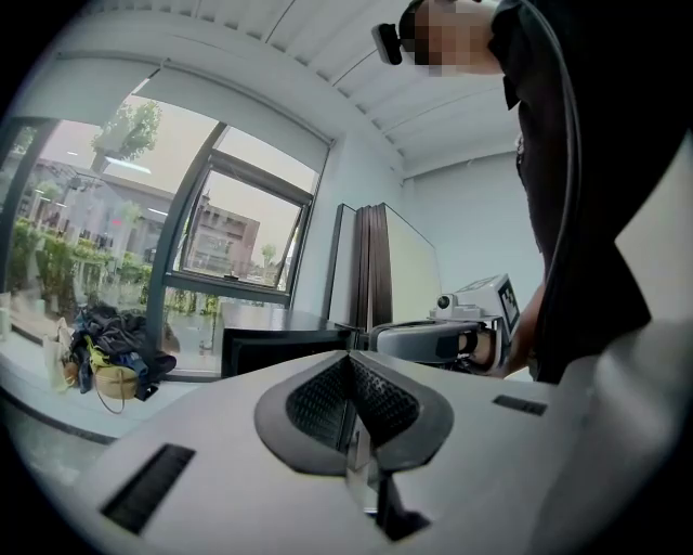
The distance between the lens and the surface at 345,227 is 113 centimetres.
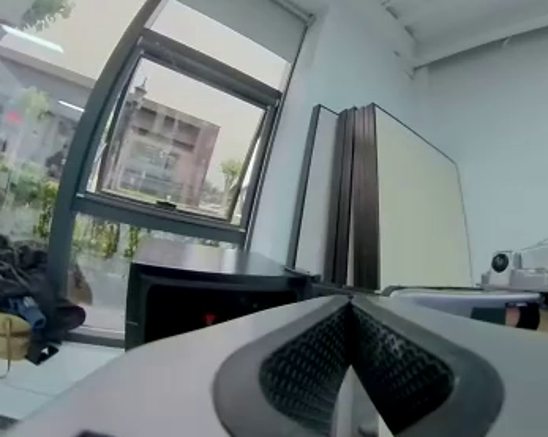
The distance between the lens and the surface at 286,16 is 124 centimetres.
